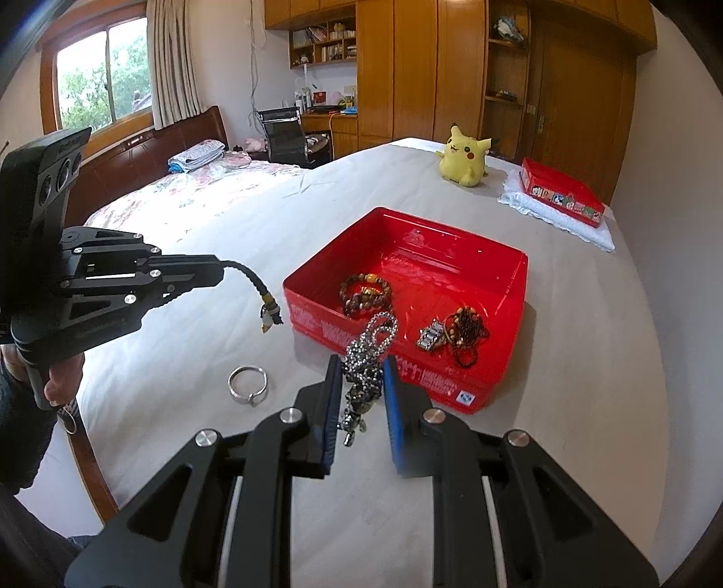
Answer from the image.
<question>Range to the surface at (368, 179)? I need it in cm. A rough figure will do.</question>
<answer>69 cm</answer>
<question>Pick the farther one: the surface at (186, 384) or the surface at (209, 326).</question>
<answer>The surface at (209, 326)</answer>
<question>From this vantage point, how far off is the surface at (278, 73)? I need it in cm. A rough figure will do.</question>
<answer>233 cm</answer>
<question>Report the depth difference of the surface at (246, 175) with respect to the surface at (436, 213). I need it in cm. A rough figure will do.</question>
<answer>119 cm</answer>
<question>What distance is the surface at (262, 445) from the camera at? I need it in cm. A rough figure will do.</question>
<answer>6 cm</answer>
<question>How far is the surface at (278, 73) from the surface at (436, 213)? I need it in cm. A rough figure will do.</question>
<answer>319 cm</answer>
